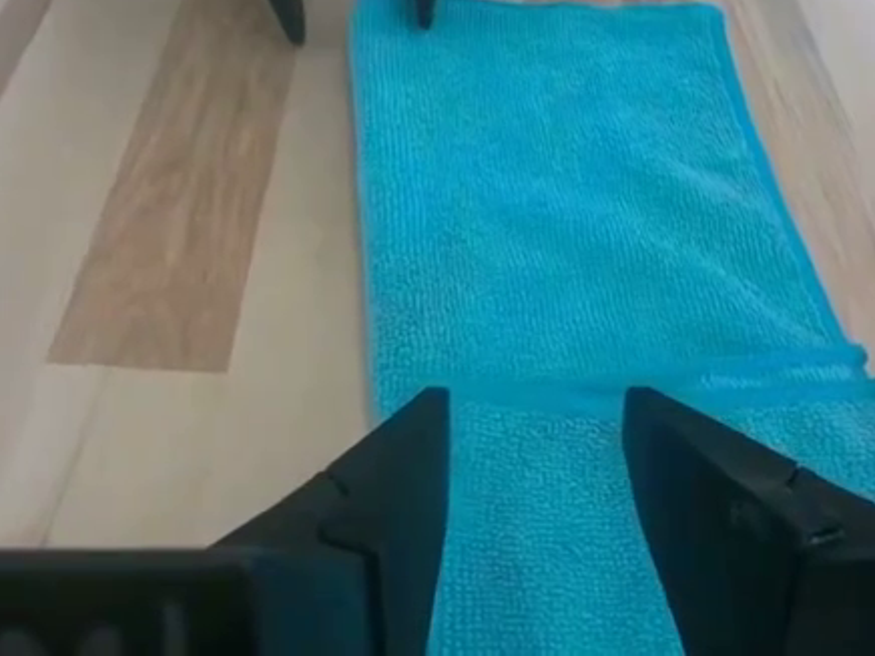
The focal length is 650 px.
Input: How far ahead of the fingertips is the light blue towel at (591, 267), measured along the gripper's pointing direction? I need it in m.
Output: ~0.099 m
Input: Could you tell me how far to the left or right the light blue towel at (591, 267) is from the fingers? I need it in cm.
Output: 2.5 cm to the right
